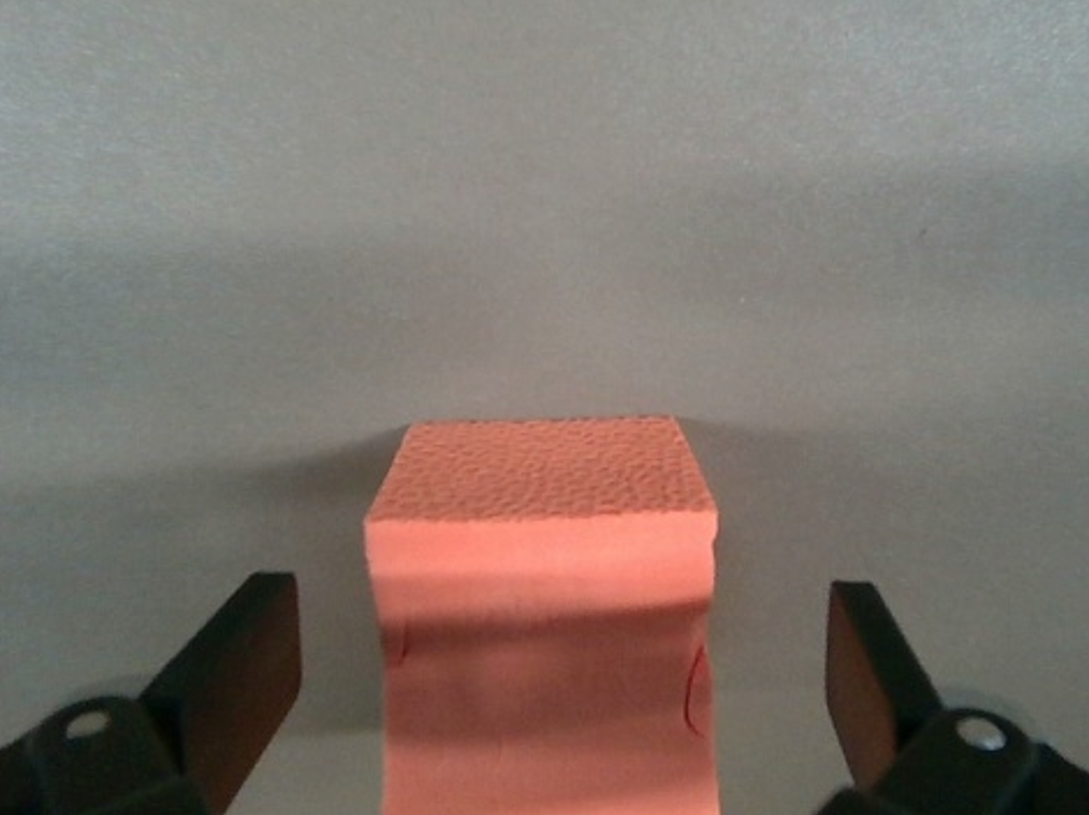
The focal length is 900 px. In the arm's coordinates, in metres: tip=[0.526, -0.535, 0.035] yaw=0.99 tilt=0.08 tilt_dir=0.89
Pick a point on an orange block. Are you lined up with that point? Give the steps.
Orange block: at (545, 654)
Where the gripper would land: (564, 631)
Gap right in the picture ≈ -0.004 m
Gap up in the picture ≈ 0.007 m (measured parallel to the ground, though from here the point appears below the landing spot)
Picture right, in the arm's axes = (cos(yaw), sin(yaw)) = (cos(0.99), sin(0.99)) = (0.549, 0.836)
Picture up, in the arm's axes = (-sin(yaw), cos(yaw)) = (-0.836, 0.549)
Move = gap right * picture right + gap up * picture up = -0.004 * (0.549, 0.836) + 0.007 * (-0.836, 0.549) = (-0.008, 0.000) m
Target = tip + move = (0.526, -0.535) + (-0.008, 0.000) = (0.518, -0.535) m
Length of the move = sqrt((-0.008)^2 + 0.000^2) = 0.008 m
Lined up (within 0.02 m)? 0.008 < 0.02, so yes
